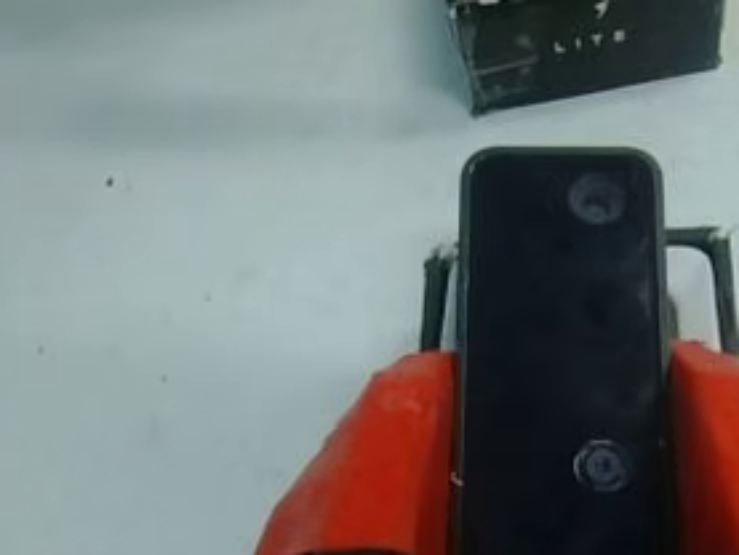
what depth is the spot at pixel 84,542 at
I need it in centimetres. 14.9
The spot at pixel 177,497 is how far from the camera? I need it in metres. 0.150
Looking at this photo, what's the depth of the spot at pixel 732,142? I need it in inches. 6.5
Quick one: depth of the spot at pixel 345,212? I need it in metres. 0.181
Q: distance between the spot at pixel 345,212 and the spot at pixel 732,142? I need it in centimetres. 8.3
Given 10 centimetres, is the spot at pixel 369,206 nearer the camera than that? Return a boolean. False
